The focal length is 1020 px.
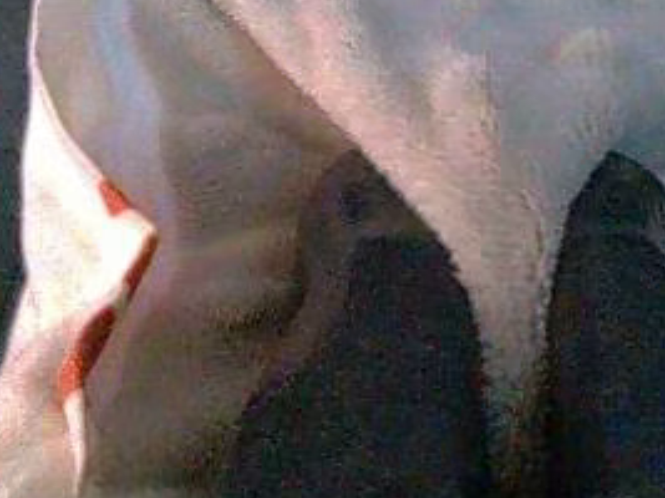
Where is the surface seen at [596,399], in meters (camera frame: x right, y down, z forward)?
(0.016, 0.009, 0.063)

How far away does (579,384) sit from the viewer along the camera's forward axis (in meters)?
0.06

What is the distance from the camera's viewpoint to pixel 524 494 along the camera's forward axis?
0.07 metres

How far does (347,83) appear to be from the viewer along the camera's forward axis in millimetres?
93

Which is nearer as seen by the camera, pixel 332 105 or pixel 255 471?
pixel 255 471

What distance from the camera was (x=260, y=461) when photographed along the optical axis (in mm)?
62

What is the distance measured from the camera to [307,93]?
97 millimetres

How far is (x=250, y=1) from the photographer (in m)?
0.11

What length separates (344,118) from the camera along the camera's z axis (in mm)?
89

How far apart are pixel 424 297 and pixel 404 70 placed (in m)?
0.03

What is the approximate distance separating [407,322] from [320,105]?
0.04m

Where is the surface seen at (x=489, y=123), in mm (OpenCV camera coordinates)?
(13, -10, 83)

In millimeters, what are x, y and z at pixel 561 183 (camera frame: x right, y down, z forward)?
(18, -5, 80)

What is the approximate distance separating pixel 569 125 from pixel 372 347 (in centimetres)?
3.4

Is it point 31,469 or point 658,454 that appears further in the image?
point 31,469

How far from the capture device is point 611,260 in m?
0.07

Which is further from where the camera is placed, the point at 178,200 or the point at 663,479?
the point at 178,200

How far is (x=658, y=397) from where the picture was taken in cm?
6.2
